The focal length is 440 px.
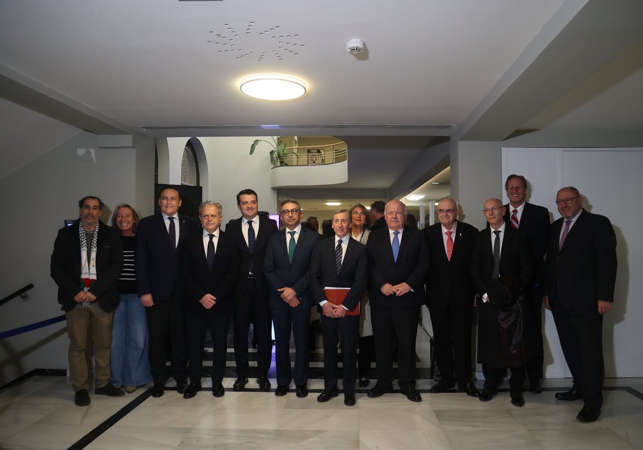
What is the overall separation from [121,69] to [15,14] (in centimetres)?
85

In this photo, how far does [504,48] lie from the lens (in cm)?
295

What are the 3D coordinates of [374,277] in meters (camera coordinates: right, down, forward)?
(0.47, 0.46, 3.89)

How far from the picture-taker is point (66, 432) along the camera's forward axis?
10.9 feet

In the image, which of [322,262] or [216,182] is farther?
[216,182]

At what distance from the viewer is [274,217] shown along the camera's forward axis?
26.5ft

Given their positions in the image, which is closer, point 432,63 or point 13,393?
point 432,63

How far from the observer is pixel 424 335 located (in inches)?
255

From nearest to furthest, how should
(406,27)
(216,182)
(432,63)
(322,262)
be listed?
(406,27) < (432,63) < (322,262) < (216,182)

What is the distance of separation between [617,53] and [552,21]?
50 cm

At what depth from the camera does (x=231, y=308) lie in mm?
4008

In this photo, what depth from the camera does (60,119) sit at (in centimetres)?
438

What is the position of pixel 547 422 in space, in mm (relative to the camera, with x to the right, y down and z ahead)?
(1774, 1551, 3477)

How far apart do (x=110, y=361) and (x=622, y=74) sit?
4.98m

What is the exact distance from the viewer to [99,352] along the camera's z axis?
404cm

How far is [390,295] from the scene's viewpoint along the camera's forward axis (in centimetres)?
387

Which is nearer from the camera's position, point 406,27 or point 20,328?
point 406,27

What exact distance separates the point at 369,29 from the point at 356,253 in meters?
1.83

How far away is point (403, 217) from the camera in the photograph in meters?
3.96

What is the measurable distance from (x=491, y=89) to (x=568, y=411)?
2.78 metres

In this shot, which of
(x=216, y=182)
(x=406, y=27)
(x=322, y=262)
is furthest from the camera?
(x=216, y=182)

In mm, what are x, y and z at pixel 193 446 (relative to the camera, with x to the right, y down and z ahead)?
(-885, 1535, 3066)

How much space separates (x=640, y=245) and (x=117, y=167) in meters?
5.80
